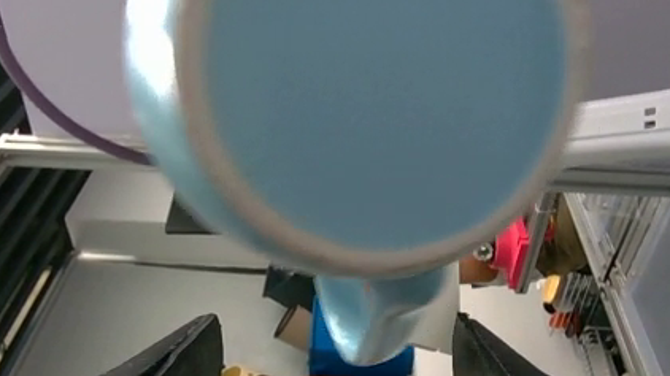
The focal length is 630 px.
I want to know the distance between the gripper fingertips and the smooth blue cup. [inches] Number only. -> 3.0
